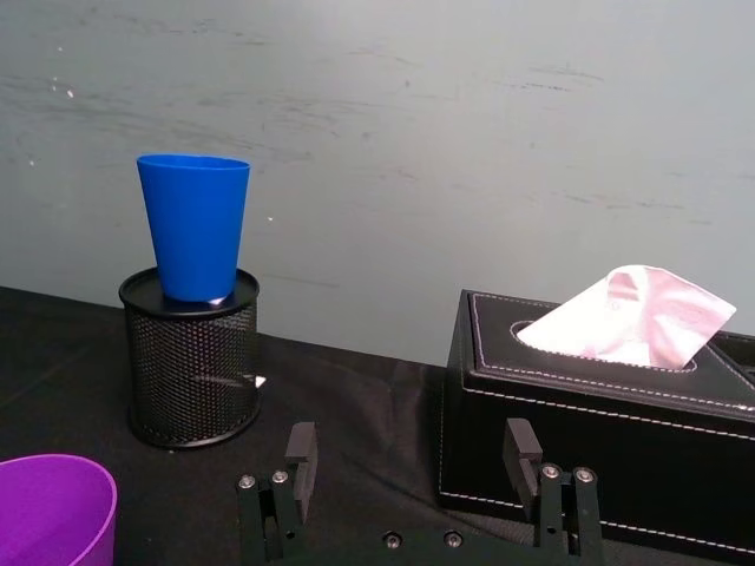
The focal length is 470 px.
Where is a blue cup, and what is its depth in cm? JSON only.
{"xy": [195, 193], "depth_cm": 25.0}
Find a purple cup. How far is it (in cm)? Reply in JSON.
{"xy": [59, 498], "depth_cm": 17.4}
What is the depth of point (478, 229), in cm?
64.0
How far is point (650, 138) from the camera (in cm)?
56.5
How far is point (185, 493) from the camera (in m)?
0.263
